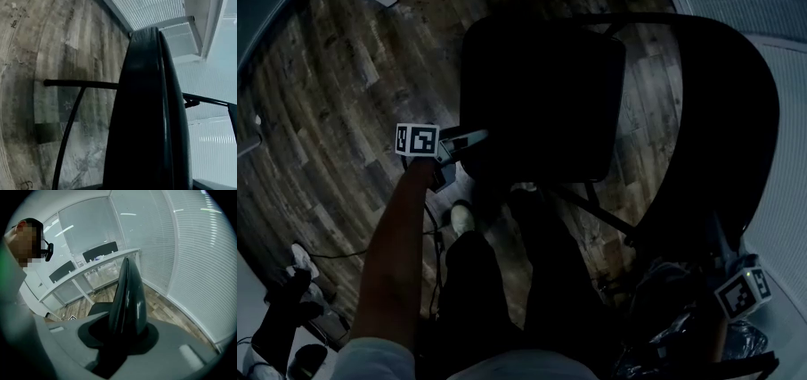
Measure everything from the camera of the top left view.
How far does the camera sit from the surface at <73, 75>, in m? Depth: 0.563 metres.
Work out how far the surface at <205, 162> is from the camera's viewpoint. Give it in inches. Estimated at 29.7 inches.
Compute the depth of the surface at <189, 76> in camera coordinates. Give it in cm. It's 103.5 centimetres away.
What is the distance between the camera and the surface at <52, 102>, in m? Around 0.437 metres.
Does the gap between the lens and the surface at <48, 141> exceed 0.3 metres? yes
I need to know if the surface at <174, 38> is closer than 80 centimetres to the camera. no
